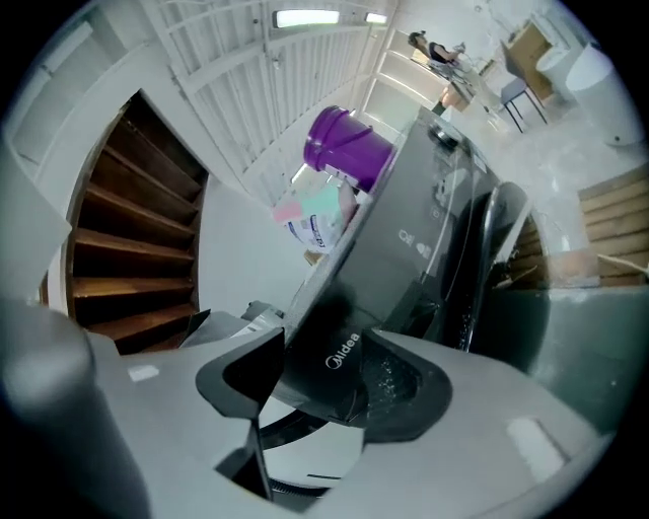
- camera to the detergent drawer at x=341, y=355 longer than camera to the spot at pixel x=230, y=169? Yes or no?
- no
- Where along the depth axis is the spot at pixel x=218, y=151, counting from the camera? (in cm) Answer in a sentence.
- The range from the camera to the spot at pixel x=218, y=151 is 124.9 cm.
- Work out whether the spot at pixel x=231, y=295 or the spot at pixel x=421, y=161 is the more distant one. Answer in a sentence.
- Of the pair the spot at pixel x=231, y=295 and the spot at pixel x=421, y=161, the one farther out is the spot at pixel x=231, y=295.
- Of the spot at pixel x=219, y=331 and the spot at pixel x=390, y=318, which lies nearer to the camera? Answer in a sentence.
- Of the spot at pixel x=390, y=318 and the spot at pixel x=219, y=331, the one nearer the lens is the spot at pixel x=390, y=318.
- Range to the spot at pixel x=189, y=187? (in cm) Answer in a sentence.
- Along the camera's viewing axis, the spot at pixel x=189, y=187 is 120.0 cm out.
- Please estimate how far the detergent drawer at x=341, y=355 lies from the spot at pixel x=219, y=331. (in cm) Answer in a sentence.
- The direct distance between the detergent drawer at x=341, y=355 and the spot at pixel x=219, y=331 works out to 41.6 cm.
